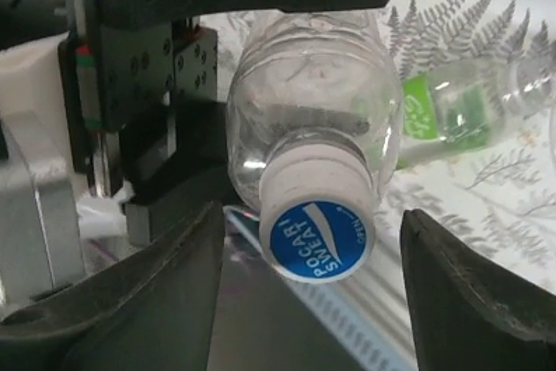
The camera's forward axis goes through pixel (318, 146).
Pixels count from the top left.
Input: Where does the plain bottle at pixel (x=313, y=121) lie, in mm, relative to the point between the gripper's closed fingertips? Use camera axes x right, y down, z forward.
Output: [0, -27, 16]
